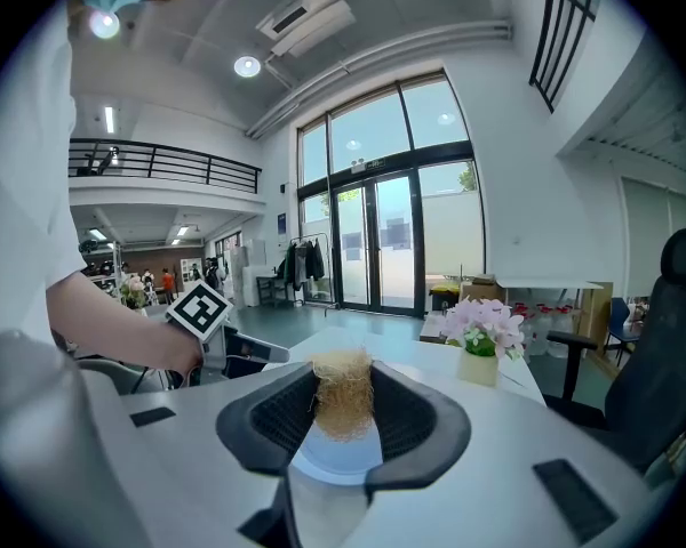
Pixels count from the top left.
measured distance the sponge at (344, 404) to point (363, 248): 3.0 m
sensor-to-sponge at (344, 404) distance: 0.1 m
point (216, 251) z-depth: 5.9 m
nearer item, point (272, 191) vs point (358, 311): Point (358, 311)
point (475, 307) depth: 0.3 m
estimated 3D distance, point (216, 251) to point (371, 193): 6.3 m
